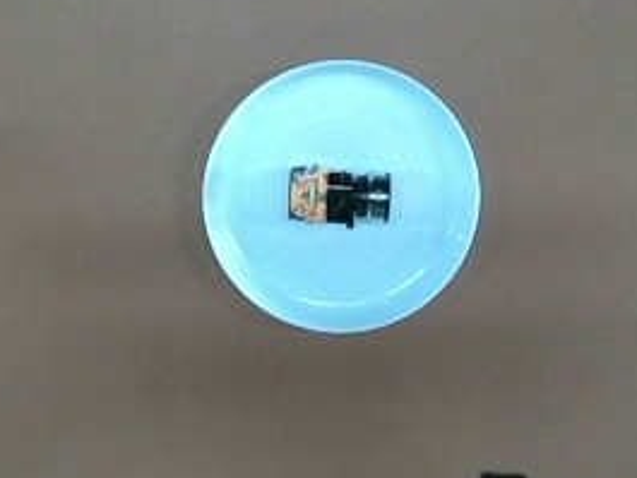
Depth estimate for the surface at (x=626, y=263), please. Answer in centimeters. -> Roughly 65.5 centimeters.
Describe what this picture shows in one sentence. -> A small black and orange device lies in the middle of a round, pale blue plate on a plain brown surface, seen from above.
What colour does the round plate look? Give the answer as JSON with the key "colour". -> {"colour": "light blue"}
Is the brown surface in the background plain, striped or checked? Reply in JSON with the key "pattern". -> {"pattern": "plain"}
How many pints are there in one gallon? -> Eight pints
